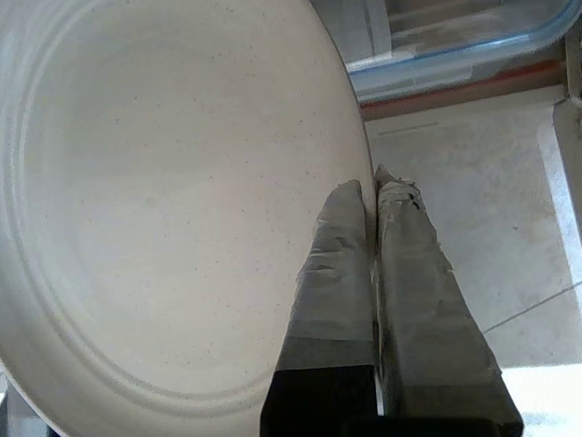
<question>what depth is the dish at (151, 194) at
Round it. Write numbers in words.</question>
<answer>Eight inches</answer>
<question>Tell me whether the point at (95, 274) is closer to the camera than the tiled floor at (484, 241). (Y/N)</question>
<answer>Y</answer>
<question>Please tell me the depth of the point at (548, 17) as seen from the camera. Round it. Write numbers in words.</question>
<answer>Eleven inches</answer>
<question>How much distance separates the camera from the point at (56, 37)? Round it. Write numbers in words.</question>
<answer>Seven inches</answer>
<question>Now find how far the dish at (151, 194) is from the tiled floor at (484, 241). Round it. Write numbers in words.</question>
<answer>Twenty inches</answer>
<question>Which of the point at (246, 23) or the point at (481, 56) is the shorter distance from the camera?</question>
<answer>The point at (246, 23)</answer>
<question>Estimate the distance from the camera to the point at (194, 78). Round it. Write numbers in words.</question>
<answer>Seven inches</answer>
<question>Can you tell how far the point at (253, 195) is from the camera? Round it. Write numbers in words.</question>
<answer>Seven inches</answer>
